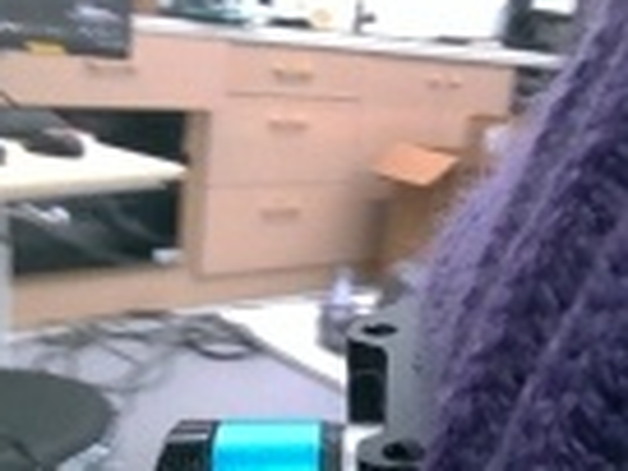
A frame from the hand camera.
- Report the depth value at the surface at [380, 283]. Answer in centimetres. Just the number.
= 358.1
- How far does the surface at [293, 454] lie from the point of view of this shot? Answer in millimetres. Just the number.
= 90
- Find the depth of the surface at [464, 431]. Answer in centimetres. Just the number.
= 7.9
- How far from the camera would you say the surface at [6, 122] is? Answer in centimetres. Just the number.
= 191.2
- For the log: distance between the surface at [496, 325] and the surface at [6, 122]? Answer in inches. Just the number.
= 76.1
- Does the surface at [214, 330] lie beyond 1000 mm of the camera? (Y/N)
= Y.
